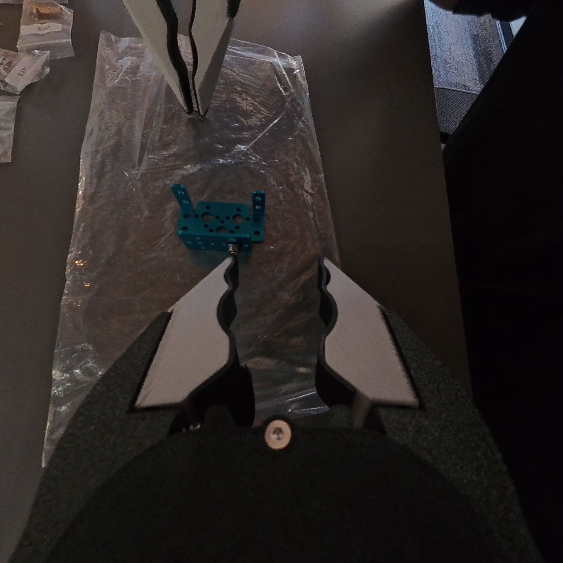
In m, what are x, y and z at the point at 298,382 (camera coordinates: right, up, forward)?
(0.010, -0.062, 0.144)

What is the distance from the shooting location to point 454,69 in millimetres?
1388

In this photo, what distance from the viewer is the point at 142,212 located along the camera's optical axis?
0.162 meters

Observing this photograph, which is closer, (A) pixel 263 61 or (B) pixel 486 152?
(B) pixel 486 152

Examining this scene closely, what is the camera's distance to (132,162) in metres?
0.172

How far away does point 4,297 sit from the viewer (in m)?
0.138

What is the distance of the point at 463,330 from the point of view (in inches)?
6.55

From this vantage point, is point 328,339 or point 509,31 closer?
point 328,339

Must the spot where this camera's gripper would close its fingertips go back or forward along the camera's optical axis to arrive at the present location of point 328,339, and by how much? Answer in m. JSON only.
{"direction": "back", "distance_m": 0.073}

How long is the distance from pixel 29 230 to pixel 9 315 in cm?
5.4

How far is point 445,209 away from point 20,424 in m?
0.309

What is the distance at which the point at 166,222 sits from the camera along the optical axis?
163 mm

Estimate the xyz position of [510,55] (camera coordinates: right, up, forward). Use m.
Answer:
(0.179, 0.176, 0.184)

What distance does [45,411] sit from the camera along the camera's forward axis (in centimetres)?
12.6

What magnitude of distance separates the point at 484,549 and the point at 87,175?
241 millimetres

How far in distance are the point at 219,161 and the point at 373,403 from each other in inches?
7.33

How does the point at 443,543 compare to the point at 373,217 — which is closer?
the point at 443,543

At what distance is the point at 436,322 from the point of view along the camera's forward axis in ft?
0.544

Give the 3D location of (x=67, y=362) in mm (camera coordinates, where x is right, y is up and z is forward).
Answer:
(-121, -46, 133)

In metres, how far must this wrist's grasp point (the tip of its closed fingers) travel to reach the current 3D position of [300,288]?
0.025

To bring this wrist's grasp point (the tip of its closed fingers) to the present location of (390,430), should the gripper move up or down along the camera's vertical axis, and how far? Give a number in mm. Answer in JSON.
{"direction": "down", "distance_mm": 50}

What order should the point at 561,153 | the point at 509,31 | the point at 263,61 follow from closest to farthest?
the point at 561,153 → the point at 263,61 → the point at 509,31

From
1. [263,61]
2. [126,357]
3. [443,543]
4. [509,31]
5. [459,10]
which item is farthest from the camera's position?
[509,31]

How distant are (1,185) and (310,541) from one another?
0.808 ft

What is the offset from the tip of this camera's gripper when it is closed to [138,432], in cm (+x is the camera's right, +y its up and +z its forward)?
(-3.3, -5.0, -9.7)

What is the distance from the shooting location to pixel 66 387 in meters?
0.130

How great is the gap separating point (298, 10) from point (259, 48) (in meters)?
0.074
